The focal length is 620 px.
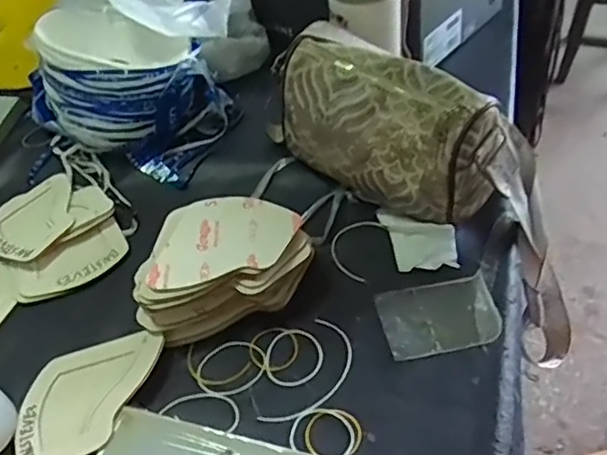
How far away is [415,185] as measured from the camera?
598 millimetres

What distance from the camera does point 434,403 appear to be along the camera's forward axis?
51.4cm

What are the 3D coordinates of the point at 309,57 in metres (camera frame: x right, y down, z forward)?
(0.006, -0.175, 0.632)

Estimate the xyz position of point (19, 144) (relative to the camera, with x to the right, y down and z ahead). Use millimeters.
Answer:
(-361, -105, 782)

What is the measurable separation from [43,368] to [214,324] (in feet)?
0.522

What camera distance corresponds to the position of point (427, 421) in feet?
1.645

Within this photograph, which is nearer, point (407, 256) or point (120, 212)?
point (407, 256)

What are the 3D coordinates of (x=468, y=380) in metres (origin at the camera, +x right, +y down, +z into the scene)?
(0.140, 0.130, 0.524)

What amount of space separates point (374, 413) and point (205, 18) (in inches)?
22.17

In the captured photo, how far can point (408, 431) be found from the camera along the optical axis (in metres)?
0.493

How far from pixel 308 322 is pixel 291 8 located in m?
0.609

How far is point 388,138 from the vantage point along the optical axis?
60.3 cm

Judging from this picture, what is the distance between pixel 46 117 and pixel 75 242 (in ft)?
0.706

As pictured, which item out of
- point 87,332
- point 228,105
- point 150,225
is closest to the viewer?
point 87,332

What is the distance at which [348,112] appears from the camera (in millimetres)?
635

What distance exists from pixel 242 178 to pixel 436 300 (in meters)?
0.260

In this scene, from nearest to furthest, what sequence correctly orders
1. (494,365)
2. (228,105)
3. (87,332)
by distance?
(494,365) → (87,332) → (228,105)

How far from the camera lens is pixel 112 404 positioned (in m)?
0.512

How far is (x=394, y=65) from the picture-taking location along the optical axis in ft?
2.024

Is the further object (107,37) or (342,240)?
(107,37)

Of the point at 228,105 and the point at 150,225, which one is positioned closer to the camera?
the point at 150,225

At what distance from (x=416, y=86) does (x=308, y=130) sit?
12.2 centimetres

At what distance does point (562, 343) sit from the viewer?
84.7 centimetres
